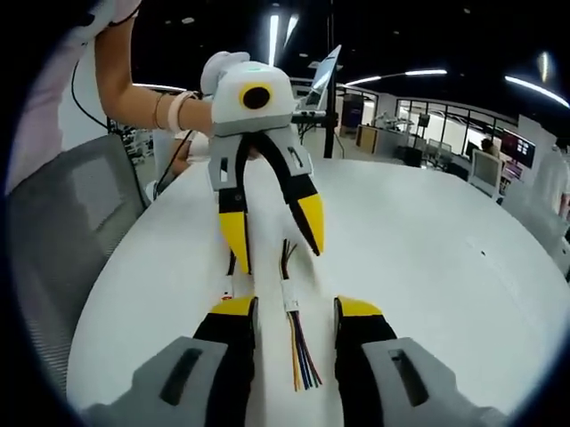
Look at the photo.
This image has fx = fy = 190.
Query: Is the gap between the camera and point (396, 109) smaller than 10 m?
Result: yep
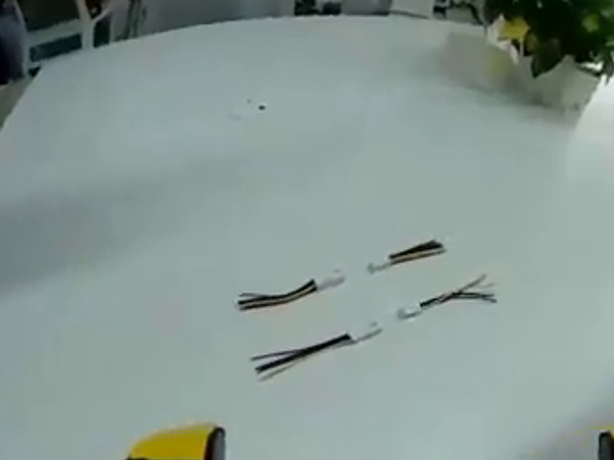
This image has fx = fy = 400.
Query: Is the gap between the camera and point (468, 316) smaller than 0.14 m?
Result: nope
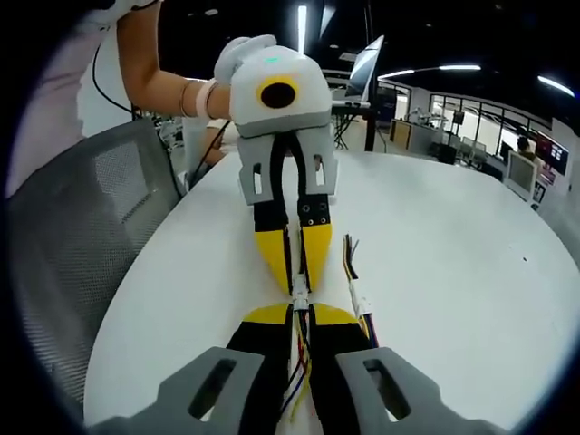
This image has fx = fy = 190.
Query: Is the gap between the camera and point (246, 299) smaller than 0.3 m?
Result: yep
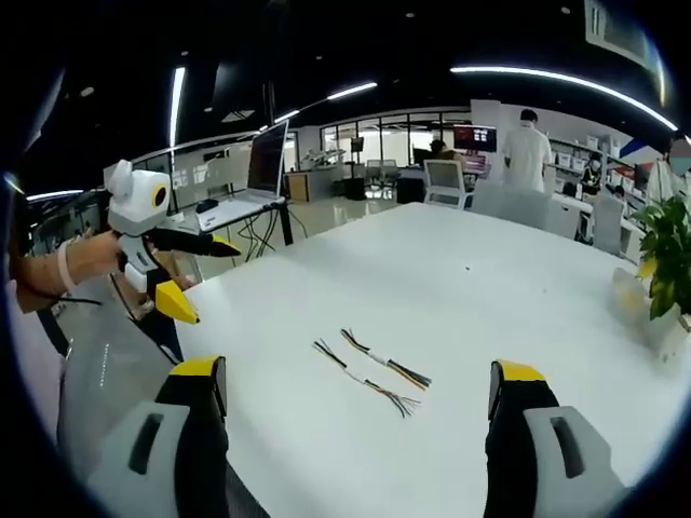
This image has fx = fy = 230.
Query: Is the gap between the camera and point (454, 199) smaller than 3 m?
Result: yep
